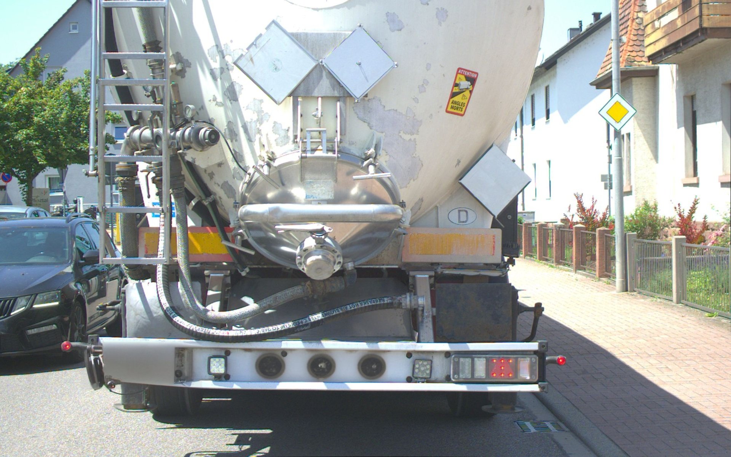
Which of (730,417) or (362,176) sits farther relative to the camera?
(730,417)

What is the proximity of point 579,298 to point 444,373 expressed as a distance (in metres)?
12.4

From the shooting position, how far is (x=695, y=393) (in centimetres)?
1013

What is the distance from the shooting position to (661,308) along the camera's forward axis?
54.2 feet

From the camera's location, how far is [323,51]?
21.2 ft

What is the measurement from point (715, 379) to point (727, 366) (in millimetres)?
631

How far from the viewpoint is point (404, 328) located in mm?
7079

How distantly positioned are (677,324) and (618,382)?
395 centimetres

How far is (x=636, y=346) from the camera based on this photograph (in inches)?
499

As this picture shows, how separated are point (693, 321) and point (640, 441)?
6701mm

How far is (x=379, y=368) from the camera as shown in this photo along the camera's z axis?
6.64 m

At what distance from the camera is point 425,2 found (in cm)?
662

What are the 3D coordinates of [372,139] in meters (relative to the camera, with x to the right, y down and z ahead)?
(0.05, -0.42, 6.53)

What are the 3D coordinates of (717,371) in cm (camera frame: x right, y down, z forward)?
(303, 125, 1115)

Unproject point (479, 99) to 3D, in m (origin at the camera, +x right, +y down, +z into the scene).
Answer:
(0.61, -0.65, 6.86)

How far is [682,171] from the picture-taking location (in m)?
28.6

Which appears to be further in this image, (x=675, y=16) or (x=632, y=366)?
(x=675, y=16)

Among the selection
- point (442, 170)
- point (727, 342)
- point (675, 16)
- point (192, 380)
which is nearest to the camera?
point (192, 380)

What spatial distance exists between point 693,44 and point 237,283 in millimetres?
19332

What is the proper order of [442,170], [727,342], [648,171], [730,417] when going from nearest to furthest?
[442,170], [730,417], [727,342], [648,171]

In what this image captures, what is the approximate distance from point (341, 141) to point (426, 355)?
1.14 metres

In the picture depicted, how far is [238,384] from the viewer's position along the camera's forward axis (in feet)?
21.4
